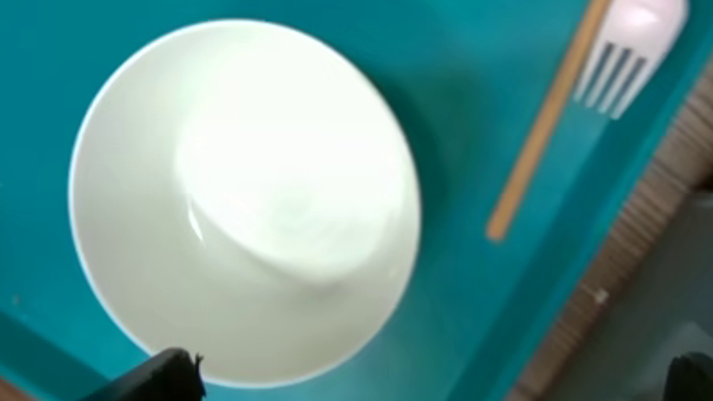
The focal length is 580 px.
[request] Between the spot at (185,247) and the spot at (314,357), which is further from where the shot was taken?
[reply] the spot at (185,247)
[request] Between the spot at (638,292) and the spot at (339,147), which is further from where the shot was taken?
[reply] the spot at (339,147)
[request] Between the spot at (289,181) and the spot at (592,102), which is further from where the shot was taken?
[reply] the spot at (289,181)
[request] Find the depth of the spot at (17,251).
[reply] 28 centimetres
[request] Now find how far the spot at (314,357) is from the spot at (289,181).
[reply] 7 centimetres
